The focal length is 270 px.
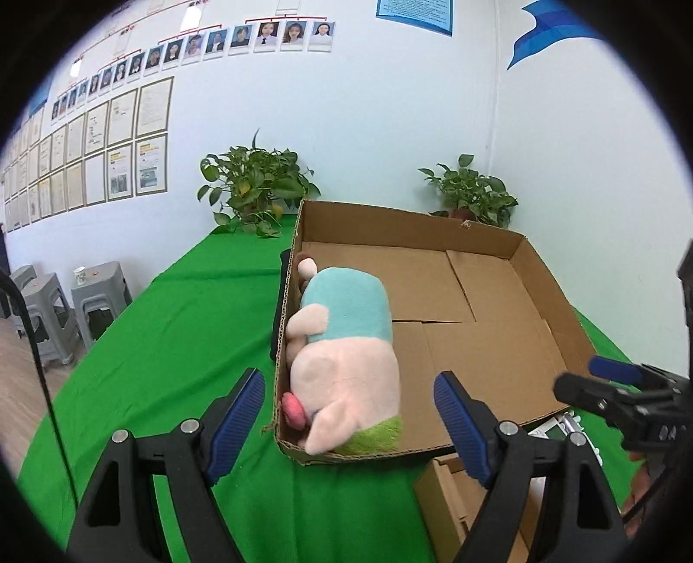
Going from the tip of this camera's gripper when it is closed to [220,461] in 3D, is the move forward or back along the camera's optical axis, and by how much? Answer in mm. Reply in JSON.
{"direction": "back", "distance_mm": 66}

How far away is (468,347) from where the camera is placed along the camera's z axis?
12.65 inches

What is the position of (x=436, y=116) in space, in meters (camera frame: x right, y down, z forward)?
(0.407, -0.859, 0.978)

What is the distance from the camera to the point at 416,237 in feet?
1.406

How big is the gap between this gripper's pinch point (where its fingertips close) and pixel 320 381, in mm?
62

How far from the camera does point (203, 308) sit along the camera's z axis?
0.411 metres

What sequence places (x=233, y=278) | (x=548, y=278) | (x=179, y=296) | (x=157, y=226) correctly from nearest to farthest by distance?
(x=548, y=278), (x=179, y=296), (x=233, y=278), (x=157, y=226)

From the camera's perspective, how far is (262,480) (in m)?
0.191

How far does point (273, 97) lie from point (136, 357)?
118.4cm

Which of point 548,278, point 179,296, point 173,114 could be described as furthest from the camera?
point 173,114

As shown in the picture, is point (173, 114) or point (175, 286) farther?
point (173, 114)

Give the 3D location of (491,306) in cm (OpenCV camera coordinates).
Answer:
(22.6, 0.9, 38.1)

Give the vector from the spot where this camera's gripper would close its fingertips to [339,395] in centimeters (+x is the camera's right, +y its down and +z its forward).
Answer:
(-0.6, 3.2, 4.9)

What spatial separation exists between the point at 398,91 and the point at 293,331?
1231mm

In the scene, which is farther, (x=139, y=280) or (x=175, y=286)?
(x=139, y=280)

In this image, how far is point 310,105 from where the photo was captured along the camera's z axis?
95.1cm

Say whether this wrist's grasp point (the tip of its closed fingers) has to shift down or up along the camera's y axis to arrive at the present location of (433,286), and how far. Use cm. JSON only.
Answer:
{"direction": "up", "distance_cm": 5.7}

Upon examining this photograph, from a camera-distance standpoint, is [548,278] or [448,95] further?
[448,95]

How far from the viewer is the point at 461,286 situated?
0.402m

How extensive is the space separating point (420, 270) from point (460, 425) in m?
0.351

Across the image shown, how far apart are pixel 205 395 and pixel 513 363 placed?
0.394 m

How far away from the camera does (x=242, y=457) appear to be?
8.15 inches

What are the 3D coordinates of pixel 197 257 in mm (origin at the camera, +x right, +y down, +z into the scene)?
(-388, -110, 600)

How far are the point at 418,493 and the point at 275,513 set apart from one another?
12.5cm

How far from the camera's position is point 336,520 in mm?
168

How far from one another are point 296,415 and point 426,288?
0.280m

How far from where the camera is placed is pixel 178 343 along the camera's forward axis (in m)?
0.326
